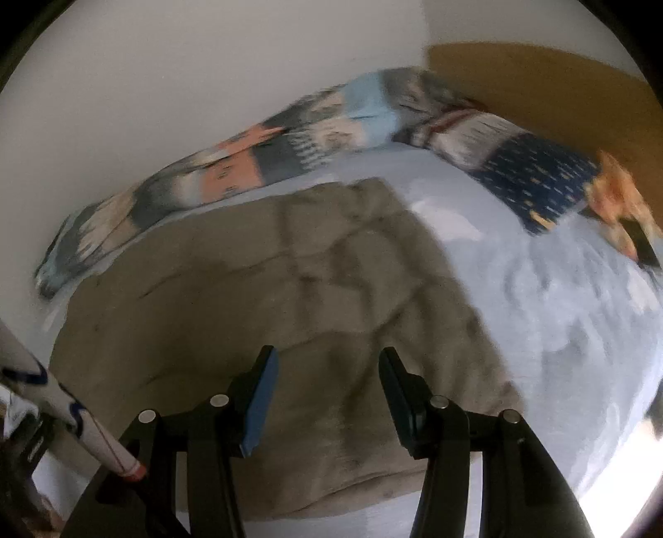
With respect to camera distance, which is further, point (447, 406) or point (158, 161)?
point (158, 161)

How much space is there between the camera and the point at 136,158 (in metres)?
0.821

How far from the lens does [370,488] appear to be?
112 mm

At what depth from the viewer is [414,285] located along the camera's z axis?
0.182 metres

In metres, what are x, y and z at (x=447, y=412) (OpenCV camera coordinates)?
(0.038, 0.040, 0.068)

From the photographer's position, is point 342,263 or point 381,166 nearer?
point 342,263

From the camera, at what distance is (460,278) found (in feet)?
0.929

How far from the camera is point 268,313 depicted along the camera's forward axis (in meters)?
0.174

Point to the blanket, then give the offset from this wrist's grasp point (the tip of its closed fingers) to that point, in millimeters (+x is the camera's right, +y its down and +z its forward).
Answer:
(232, 166), offset (-255, -362, 471)

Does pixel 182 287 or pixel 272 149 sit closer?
pixel 182 287

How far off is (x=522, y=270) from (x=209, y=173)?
29.10 inches

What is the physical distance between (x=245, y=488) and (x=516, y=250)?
16.55 inches

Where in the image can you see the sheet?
[560, 315]

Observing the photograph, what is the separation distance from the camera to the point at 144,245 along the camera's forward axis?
8.82 inches

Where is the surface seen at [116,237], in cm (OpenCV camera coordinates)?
(-66.4, -15.5, 59.0)

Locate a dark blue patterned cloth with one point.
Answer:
[539,174]

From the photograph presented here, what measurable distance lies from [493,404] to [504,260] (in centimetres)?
24.4

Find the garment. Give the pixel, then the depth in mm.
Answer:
(257,290), 187 mm

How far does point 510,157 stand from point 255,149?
655mm

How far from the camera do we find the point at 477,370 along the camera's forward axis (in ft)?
0.435

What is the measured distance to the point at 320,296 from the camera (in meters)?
0.186
